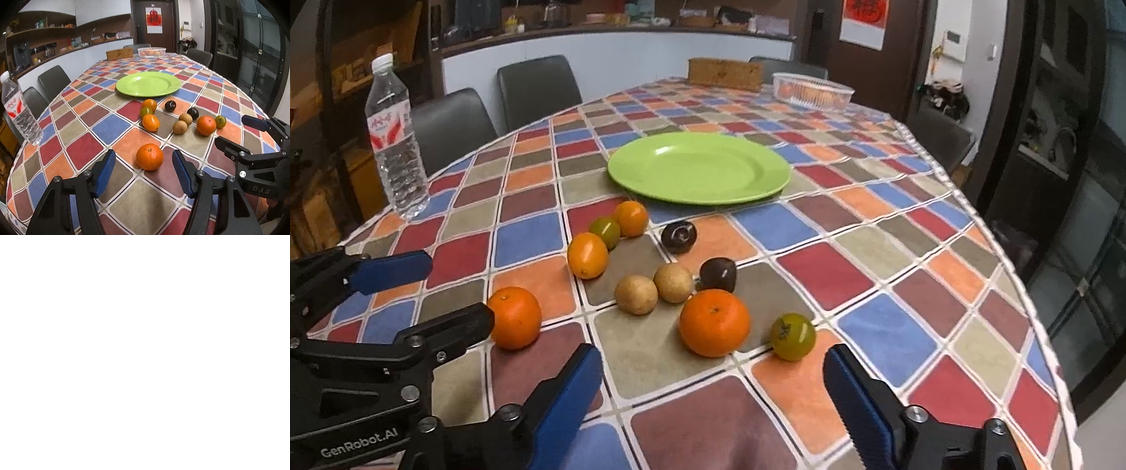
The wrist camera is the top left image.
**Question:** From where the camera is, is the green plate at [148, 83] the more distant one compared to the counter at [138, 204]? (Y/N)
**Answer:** Y

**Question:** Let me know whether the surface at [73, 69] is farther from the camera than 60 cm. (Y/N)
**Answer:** Y

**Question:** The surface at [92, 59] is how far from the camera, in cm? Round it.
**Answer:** 169 cm

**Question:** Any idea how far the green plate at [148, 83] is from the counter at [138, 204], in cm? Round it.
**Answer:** 36 cm

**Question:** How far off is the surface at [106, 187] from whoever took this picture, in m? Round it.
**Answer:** 0.14 m

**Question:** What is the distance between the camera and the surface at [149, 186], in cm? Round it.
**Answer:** 14 cm

